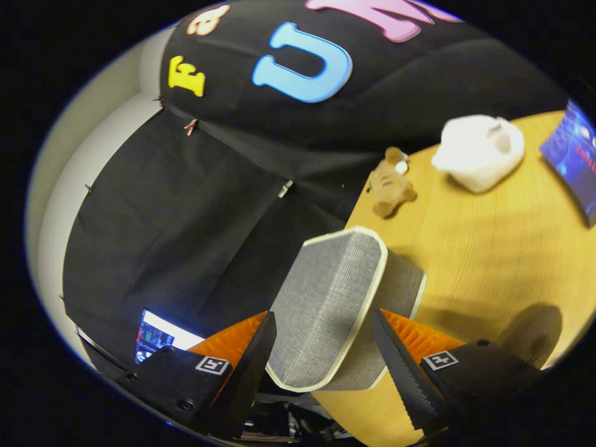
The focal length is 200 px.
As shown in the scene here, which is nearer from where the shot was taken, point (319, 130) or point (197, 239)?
point (319, 130)

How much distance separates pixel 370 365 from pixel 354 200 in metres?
0.885

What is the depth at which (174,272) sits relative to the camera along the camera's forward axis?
860 mm

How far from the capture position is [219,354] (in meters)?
0.077

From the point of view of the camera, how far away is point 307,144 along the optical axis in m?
0.862

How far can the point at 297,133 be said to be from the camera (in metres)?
0.817

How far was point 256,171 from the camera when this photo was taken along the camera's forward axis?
1084 millimetres

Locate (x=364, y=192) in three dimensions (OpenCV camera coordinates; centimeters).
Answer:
(24.1, -13.2, 71.6)

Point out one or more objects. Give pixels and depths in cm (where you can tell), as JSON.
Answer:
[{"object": "wooden table", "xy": [500, 248]}, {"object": "small brown teddy bear", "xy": [391, 183], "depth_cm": 46.9}, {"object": "lit screen", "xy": [155, 338]}, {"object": "grey fabric storage box", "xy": [400, 292], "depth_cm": 25.6}, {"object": "blue book", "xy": [580, 161]}]

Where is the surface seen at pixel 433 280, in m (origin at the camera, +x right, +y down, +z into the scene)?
(0.228, 0.110, 0.278)

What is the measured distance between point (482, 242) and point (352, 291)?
23.4 centimetres

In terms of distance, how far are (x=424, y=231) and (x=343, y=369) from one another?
336 millimetres

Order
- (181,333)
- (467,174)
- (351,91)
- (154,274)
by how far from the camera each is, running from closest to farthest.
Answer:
(467,174), (351,91), (181,333), (154,274)

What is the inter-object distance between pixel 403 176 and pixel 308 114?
0.459 m

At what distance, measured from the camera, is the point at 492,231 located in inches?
8.37

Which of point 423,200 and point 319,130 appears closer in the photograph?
point 423,200

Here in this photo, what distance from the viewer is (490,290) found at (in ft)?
0.555

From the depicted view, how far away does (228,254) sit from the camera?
0.950 metres
